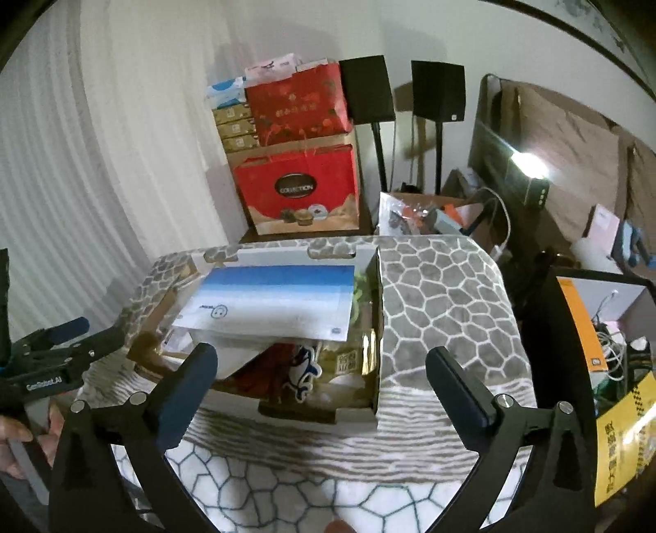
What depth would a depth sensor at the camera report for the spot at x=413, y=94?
682 mm, roughly.
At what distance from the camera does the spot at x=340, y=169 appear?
Its depth is about 610 mm.
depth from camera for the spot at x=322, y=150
About 609 mm from the camera.
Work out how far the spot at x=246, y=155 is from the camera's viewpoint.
698 mm, roughly.
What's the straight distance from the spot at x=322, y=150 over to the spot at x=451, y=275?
~479 mm
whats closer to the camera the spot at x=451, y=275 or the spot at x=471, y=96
The spot at x=451, y=275.
